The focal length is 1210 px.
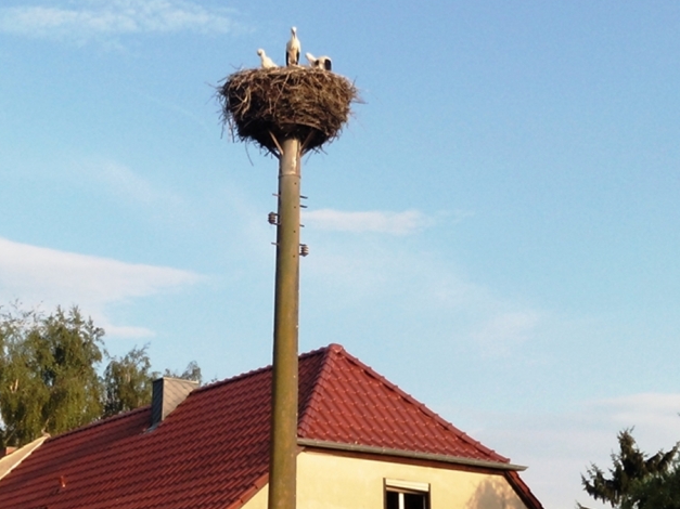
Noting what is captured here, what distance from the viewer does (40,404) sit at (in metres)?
34.9

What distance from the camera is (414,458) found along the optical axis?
16921 millimetres

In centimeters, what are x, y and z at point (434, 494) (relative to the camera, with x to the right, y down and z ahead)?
(132, 336, 1701)

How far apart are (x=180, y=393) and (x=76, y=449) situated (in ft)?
9.06

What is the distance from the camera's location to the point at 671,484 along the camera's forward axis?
710 inches

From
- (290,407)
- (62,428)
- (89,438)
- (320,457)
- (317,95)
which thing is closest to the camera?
(290,407)

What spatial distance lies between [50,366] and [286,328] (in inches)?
1137

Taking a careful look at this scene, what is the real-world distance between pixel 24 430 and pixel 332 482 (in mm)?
20701

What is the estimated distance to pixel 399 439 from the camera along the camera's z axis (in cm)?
1718

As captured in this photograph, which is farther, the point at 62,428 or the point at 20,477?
the point at 62,428

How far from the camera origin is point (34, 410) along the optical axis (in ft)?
114

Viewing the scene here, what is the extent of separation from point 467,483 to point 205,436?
13.0 feet

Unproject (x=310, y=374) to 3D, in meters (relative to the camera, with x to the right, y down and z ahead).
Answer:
(-0.45, 1.83, 18.45)

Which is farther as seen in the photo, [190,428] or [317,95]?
[190,428]

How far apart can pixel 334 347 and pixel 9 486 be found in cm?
810

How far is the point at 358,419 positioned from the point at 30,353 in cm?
2109

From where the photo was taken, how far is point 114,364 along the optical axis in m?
38.9

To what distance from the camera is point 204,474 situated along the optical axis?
16619mm

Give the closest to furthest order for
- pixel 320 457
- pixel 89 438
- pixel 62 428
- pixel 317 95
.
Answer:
pixel 317 95, pixel 320 457, pixel 89 438, pixel 62 428

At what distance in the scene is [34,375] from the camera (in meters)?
35.9

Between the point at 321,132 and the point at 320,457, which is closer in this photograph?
the point at 321,132

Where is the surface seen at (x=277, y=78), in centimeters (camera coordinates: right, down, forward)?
(-55, -154, 1054)

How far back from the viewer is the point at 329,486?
15988 mm
